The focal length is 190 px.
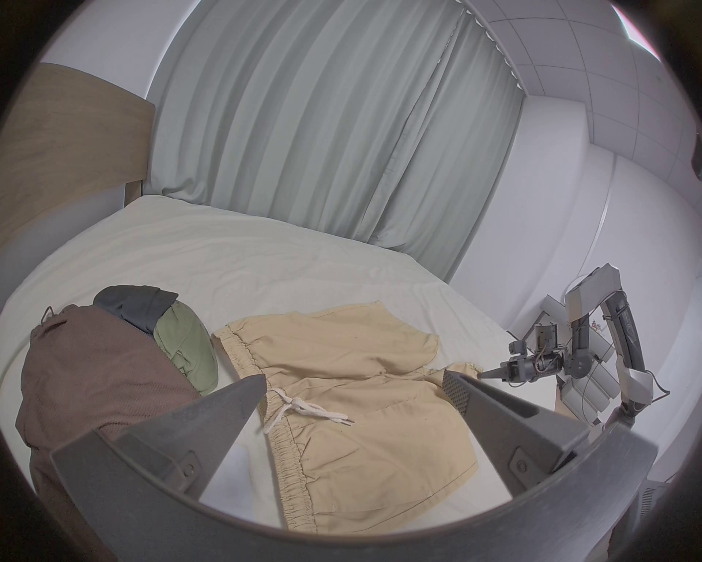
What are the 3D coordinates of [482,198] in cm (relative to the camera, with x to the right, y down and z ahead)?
(138.1, -87.9, 164.3)

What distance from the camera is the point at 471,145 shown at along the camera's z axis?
1265 mm

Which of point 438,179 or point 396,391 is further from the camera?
point 438,179

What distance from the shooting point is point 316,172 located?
1020mm

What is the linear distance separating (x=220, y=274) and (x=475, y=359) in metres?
0.758

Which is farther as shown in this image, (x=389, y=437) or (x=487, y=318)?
(x=487, y=318)

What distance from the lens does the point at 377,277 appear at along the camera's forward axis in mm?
823

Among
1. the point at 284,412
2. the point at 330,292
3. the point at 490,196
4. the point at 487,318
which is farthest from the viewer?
the point at 490,196

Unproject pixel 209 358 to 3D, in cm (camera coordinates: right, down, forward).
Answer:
(-20.1, 10.8, 22.0)

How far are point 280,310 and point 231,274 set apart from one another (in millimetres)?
167

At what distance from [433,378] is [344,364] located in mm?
207

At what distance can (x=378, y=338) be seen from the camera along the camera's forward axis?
16.13 inches

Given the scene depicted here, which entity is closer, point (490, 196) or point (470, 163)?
point (470, 163)

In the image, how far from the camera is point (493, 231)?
173.3 cm

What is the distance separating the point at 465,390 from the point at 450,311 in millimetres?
835

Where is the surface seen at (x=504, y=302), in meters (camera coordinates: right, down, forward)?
(1.712, 0.229, 1.751)

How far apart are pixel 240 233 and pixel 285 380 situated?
0.652 meters

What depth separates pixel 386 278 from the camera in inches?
34.16

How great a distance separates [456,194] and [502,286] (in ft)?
3.682

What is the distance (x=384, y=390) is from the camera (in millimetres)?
283

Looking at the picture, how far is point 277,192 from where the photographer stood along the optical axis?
39.67 inches

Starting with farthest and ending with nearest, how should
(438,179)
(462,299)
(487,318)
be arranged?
(438,179) → (462,299) → (487,318)

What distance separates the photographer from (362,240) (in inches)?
55.91
